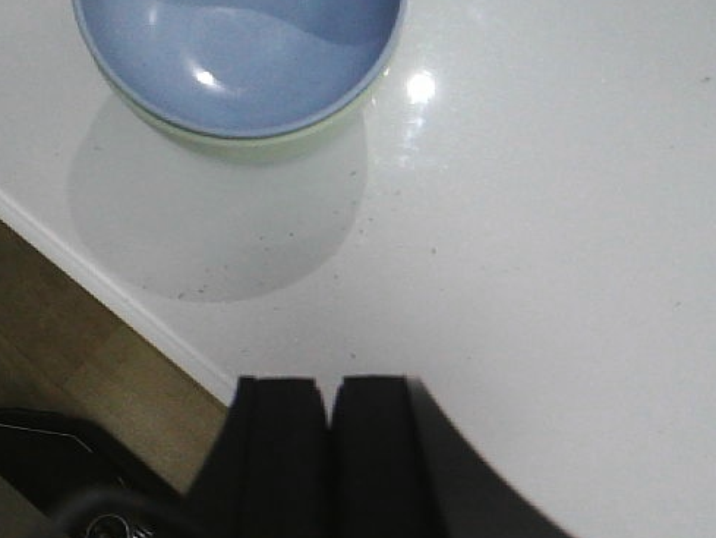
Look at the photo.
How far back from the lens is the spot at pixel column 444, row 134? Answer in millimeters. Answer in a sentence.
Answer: The spot at pixel column 444, row 134 appears at a camera distance of 356mm.
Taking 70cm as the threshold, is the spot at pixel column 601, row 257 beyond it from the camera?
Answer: Nope
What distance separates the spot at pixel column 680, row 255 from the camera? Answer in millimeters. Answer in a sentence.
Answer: The z-distance from the camera to the spot at pixel column 680, row 255 is 344mm.
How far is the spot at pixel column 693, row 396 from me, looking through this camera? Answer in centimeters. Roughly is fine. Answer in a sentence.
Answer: Measured from the camera, the spot at pixel column 693, row 396 is 32cm away.
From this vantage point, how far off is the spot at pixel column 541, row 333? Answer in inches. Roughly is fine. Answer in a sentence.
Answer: The spot at pixel column 541, row 333 sits 13in from the camera.
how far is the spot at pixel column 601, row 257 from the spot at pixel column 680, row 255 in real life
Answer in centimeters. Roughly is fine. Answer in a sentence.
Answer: Measured point to point, the spot at pixel column 680, row 255 and the spot at pixel column 601, row 257 are 4cm apart.
